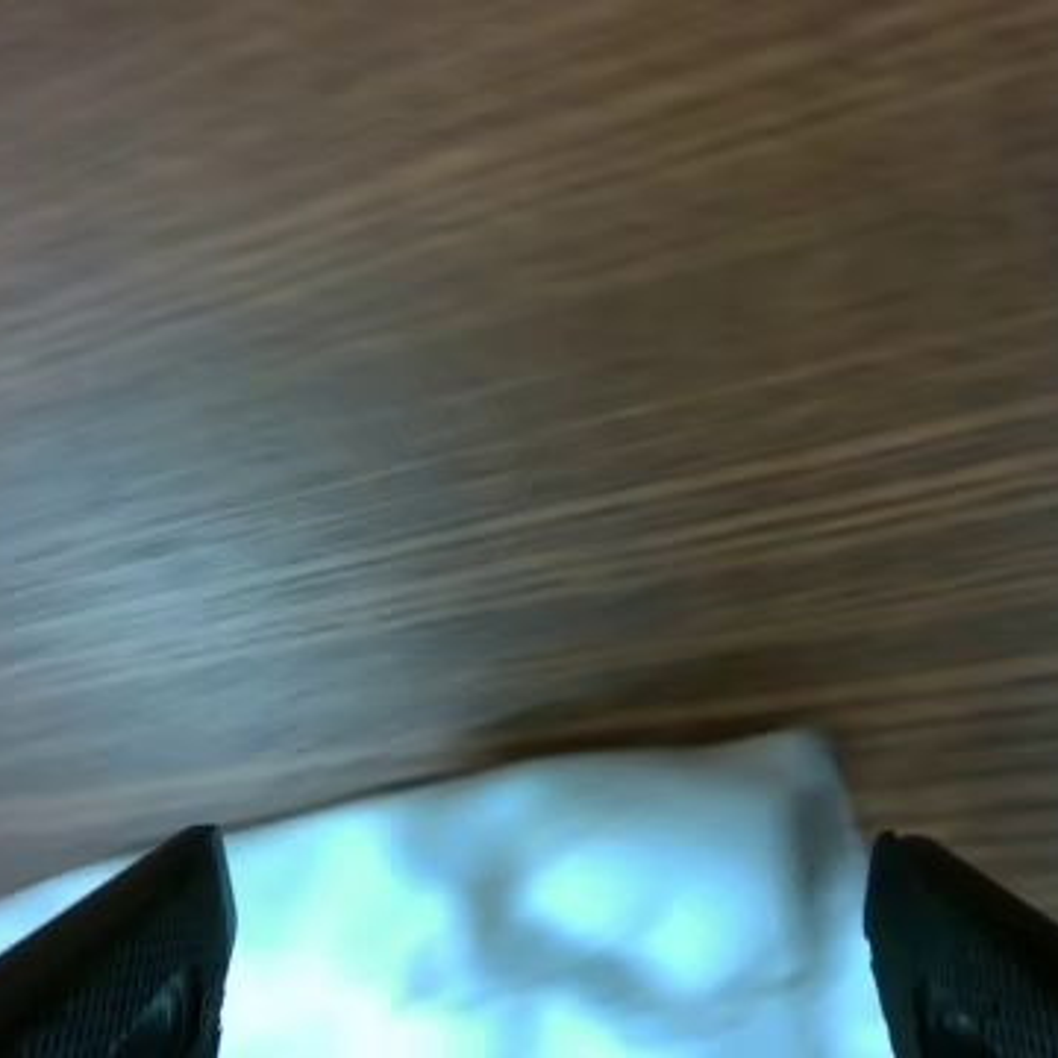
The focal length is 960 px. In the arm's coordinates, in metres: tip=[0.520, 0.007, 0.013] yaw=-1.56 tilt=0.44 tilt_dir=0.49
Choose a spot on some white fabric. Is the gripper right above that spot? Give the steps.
White fabric: pixel (568, 906)
Where the gripper would land: (605, 807)
Offset right in the image: about -0.004 m
Offset up in the image: about -0.012 m
Image right, in the arm's axes = (cos(yaw), sin(yaw)) = (cos(-1.56), sin(-1.56)) = (0.011, -1.000)
Image up, in the arm's axes = (-sin(yaw), cos(yaw)) = (1.000, 0.011)
Move = offset right * image right + offset up * image up = -0.004 * (0.011, -1.000) + (-0.012) * (1.000, 0.011) = (-0.012, 0.004) m
New position = tip + move = (0.520, 0.007) + (-0.012, 0.004) = (0.508, 0.011) m
Distance to move = sqrt((-0.012)^2 + 0.004^2) = 0.013 m
Lined up (within 0.02 m)? 0.013 < 0.02, so yes
